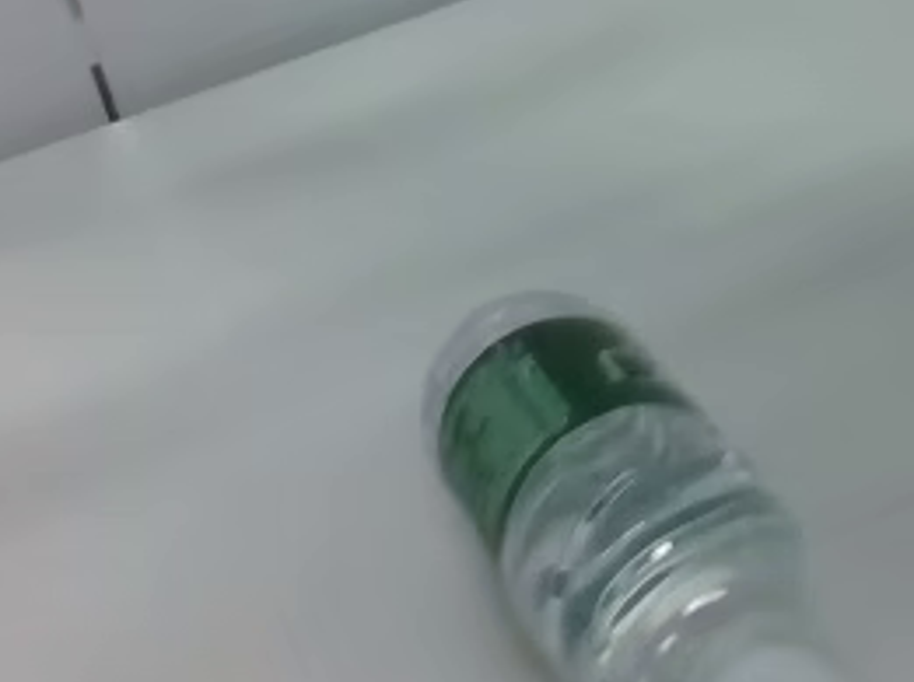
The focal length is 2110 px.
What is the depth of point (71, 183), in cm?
84.5
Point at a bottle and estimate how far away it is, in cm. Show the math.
Location: (649, 561)
Edge pixels: (548, 661), (758, 487)
Apparent span = sqrt((758 - 548)^2 + (661 - 487)^2) = 273 px
Physical span ≈ 5.8 cm
Distance = focal length * physical span / apparent span = 2110 * 5.8 / 273 = 44.8 cm
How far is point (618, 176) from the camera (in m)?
0.742
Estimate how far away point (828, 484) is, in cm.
53.9
